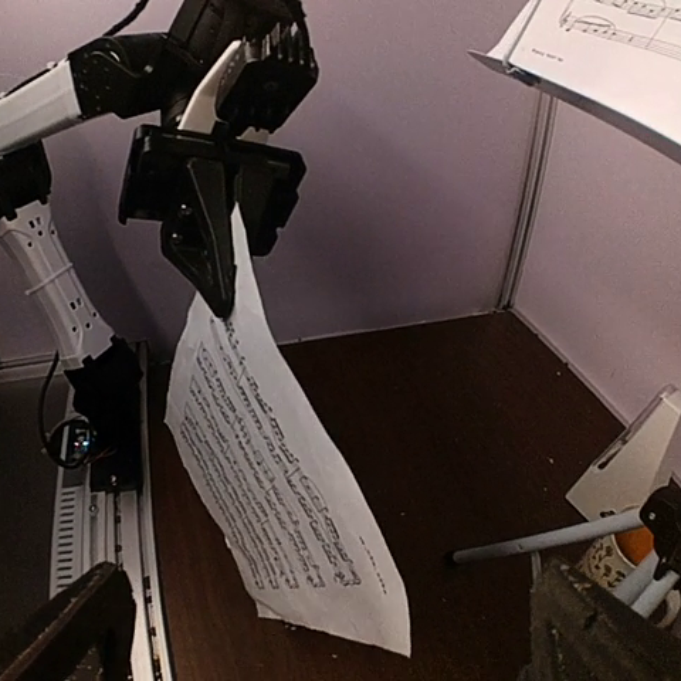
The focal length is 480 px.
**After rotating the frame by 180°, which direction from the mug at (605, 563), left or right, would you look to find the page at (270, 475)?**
right

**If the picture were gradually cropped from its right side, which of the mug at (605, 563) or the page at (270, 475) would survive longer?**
the page

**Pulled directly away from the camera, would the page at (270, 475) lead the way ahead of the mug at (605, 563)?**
no

